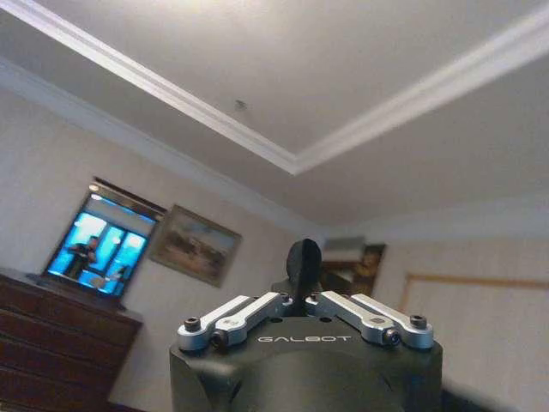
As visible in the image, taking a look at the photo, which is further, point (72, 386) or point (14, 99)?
point (14, 99)

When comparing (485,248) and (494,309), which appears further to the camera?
(485,248)

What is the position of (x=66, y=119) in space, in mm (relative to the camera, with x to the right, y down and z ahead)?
(-1806, -771, 2881)

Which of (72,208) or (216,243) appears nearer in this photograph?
(72,208)

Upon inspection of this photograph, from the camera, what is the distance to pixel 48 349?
227.6 centimetres

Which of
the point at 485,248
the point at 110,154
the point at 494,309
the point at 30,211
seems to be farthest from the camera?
the point at 110,154

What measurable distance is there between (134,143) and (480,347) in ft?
10.044

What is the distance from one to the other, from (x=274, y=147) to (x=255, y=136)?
0.174 metres

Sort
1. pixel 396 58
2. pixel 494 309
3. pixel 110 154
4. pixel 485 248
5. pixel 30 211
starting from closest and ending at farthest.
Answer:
pixel 396 58 < pixel 494 309 < pixel 485 248 < pixel 30 211 < pixel 110 154

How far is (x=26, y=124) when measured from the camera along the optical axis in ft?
9.073

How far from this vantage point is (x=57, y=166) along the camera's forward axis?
283.6 cm

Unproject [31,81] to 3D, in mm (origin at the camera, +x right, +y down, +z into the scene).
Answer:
(-2009, -1042, 2744)

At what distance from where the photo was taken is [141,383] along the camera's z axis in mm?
2818

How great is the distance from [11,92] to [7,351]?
2000mm

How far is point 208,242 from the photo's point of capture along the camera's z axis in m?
3.297

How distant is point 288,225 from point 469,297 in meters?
1.997

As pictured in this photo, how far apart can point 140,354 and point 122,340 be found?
1.487 ft

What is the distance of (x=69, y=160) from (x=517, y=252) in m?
3.371

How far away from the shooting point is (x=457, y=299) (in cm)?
215.4

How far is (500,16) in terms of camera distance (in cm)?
130.8

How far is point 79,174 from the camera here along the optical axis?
2.888 meters

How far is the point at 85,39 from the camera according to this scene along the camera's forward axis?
7.036 ft

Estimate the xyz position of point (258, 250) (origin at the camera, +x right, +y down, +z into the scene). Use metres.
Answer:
(-0.196, 0.422, 3.560)
